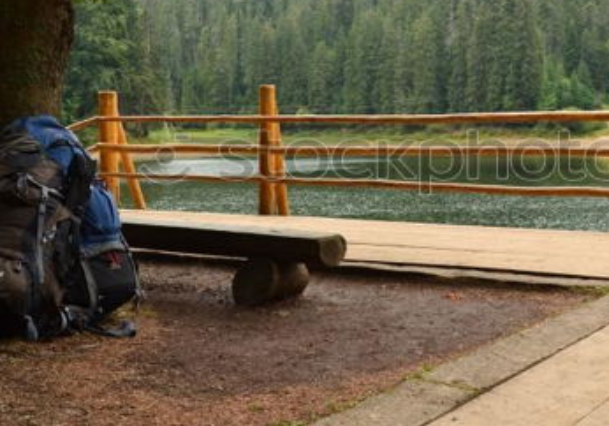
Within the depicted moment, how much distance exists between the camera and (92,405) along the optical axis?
2.86 m

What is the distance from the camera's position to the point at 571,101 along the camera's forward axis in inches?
2870

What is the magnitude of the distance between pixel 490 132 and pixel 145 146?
38.6 metres

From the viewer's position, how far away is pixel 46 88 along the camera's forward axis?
4.23 m

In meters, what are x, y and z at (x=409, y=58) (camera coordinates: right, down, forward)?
(8.72, -12.85, 76.99)

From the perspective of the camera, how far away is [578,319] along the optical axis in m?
3.38

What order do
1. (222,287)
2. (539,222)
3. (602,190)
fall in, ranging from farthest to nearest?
(539,222)
(602,190)
(222,287)

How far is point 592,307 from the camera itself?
3.57 metres

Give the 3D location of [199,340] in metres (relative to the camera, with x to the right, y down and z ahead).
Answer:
(-0.40, 0.49, 3.74)

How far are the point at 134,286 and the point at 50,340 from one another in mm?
402

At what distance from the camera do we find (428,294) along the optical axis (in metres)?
4.28

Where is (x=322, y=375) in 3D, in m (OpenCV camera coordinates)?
(0.06, 0.53, 3.07)

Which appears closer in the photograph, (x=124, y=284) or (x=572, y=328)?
(x=572, y=328)

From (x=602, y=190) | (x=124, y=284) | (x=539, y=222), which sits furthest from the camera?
(x=539, y=222)

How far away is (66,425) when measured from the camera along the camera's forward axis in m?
2.67

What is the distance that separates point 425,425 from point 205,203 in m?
20.0

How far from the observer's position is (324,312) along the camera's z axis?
4.09 meters

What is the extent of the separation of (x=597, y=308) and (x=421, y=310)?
0.76m

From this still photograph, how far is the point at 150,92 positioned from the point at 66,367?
54.4m

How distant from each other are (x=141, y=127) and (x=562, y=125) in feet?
81.3

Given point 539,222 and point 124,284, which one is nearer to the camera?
point 124,284

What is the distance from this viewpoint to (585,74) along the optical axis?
76.2 meters
